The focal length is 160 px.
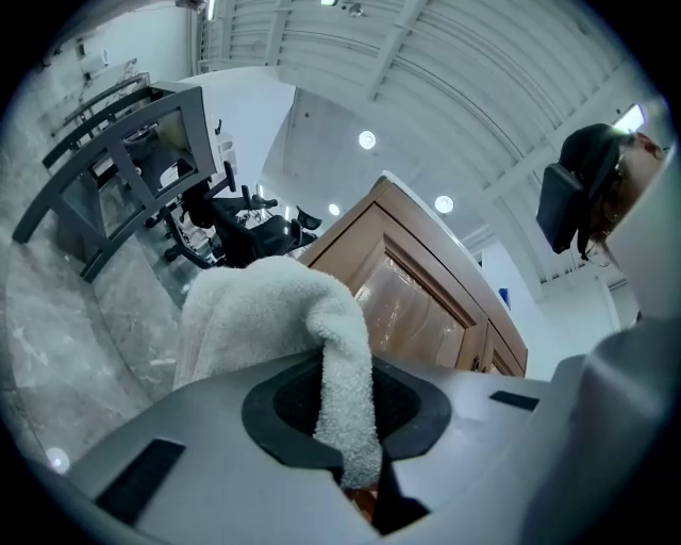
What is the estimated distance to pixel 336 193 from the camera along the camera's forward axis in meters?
7.12

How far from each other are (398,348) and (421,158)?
92.34 inches

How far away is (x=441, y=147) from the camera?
1.50 meters

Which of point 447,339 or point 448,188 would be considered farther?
point 448,188

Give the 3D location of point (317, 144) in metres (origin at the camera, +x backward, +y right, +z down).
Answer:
(-5.816, -0.972, -5.409)

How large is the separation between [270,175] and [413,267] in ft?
35.94

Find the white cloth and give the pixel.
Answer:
(267, 308)

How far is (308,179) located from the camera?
24.490 ft

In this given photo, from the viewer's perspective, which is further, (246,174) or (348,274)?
(246,174)

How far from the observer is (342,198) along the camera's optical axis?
716.0cm

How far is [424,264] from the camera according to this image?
0.20m

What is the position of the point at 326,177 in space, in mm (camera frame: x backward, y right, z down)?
(-6828, -657, -4319)

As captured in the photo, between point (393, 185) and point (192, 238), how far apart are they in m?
5.29

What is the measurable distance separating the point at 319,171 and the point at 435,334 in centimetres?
819.3

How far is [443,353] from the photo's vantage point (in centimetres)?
17.5

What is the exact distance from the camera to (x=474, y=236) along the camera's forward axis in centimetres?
393.6

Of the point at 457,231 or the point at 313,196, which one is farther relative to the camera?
the point at 313,196

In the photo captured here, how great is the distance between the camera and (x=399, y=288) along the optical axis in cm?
18.6
